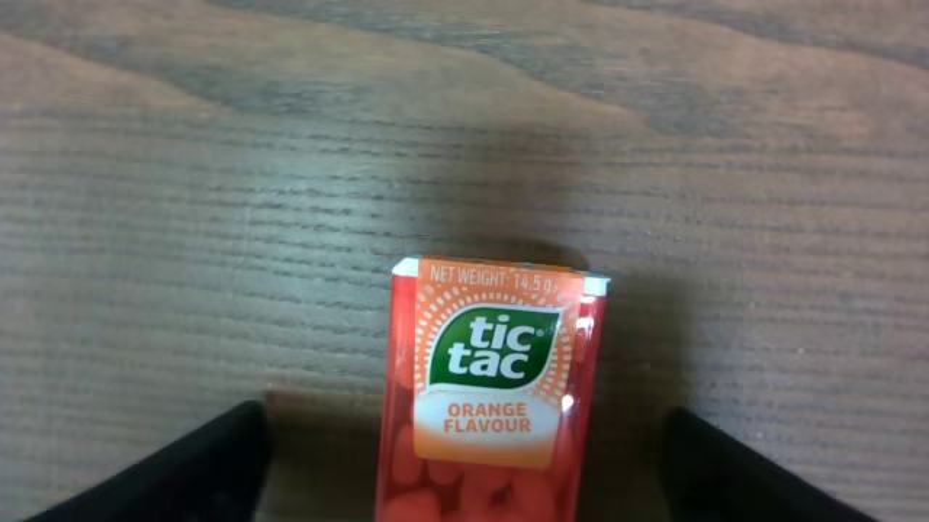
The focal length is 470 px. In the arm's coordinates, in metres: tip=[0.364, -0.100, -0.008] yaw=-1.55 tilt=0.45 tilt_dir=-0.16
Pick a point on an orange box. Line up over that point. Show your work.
Orange box: pixel (494, 392)
Where the gripper would land: (455, 436)
Offset right in the image ≈ 0.006 m
Offset up in the image ≈ 0.013 m
Image right, in the arm's axes = (cos(yaw), sin(yaw)) = (cos(-1.55), sin(-1.55)) = (0.021, -1.000)
Image up, in the arm's axes = (-sin(yaw), cos(yaw)) = (1.000, 0.021)
Move = offset right × image right + offset up × image up = 0.006 × (0.021, -1.000) + 0.013 × (1.000, 0.021) = (0.013, -0.006) m
Target = tip + move = (0.364, -0.100) + (0.013, -0.006) = (0.377, -0.106) m
Distance to move = √(0.013² + (-0.006)²) = 0.014 m
Lined up before moving (within 0.02 m)? 0.014 < 0.02, so yes
